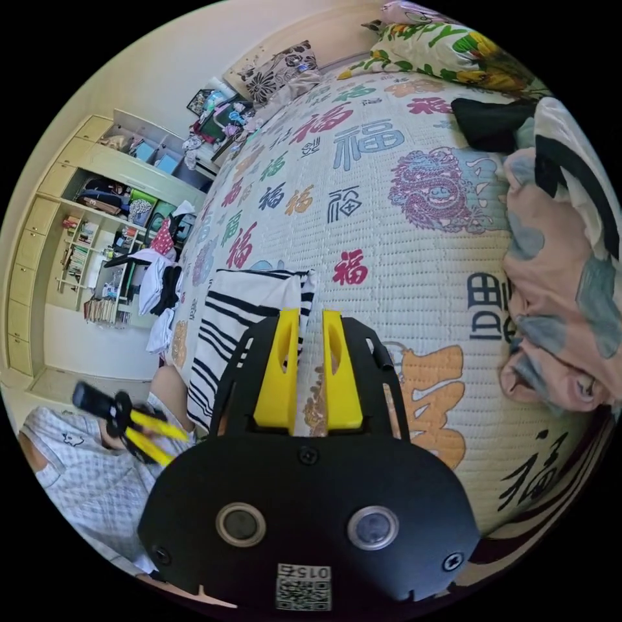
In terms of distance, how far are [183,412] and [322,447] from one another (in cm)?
75.1

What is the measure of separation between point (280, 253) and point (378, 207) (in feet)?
0.609

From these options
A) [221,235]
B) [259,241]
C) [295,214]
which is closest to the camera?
[295,214]

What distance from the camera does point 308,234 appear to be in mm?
288

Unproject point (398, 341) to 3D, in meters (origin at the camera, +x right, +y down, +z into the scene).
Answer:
(0.092, 0.027, 0.179)

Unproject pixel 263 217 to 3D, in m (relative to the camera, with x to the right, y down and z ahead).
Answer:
(-0.116, -0.233, 0.382)

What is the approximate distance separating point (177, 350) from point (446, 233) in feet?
2.943

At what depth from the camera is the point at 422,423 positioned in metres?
0.146

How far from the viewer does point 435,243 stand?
17.1 centimetres

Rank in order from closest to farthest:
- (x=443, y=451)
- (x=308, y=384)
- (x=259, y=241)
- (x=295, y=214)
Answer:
(x=443, y=451)
(x=308, y=384)
(x=295, y=214)
(x=259, y=241)

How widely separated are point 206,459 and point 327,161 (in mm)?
460

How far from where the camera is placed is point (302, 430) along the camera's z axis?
23.1cm

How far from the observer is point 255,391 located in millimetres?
68

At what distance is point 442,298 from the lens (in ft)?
0.524

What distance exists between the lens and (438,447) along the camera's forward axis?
0.129 metres

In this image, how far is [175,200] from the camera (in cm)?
186.9

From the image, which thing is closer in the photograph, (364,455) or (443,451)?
(364,455)

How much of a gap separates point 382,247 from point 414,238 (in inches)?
1.67

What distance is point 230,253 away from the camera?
1.479 feet

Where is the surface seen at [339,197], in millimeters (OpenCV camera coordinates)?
(45, -197, 263)

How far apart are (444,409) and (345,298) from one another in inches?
6.75

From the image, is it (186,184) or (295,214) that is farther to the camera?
(186,184)

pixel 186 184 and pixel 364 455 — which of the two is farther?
pixel 186 184
